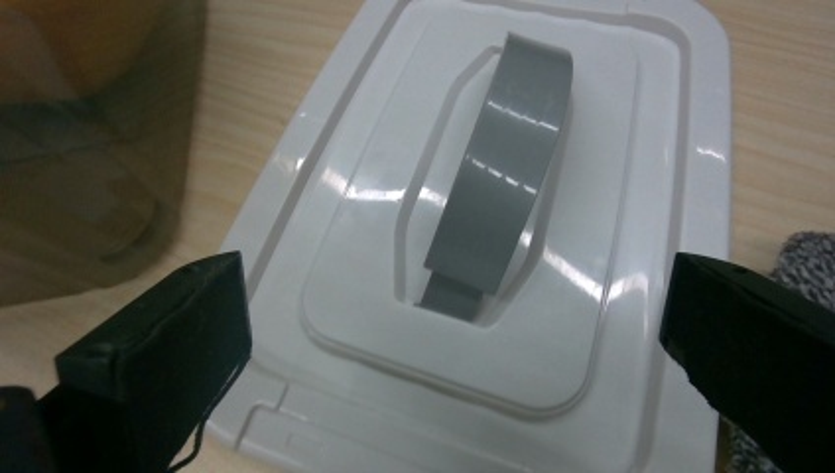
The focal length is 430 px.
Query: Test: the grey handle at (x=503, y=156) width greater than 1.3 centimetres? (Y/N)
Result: Y.
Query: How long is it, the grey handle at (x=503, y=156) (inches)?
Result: About 3.9 inches.
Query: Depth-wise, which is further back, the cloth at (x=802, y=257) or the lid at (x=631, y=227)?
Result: The lid.
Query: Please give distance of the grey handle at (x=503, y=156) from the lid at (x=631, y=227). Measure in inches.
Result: About 2.7 inches.
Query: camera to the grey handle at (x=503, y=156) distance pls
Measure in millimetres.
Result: About 128 millimetres.
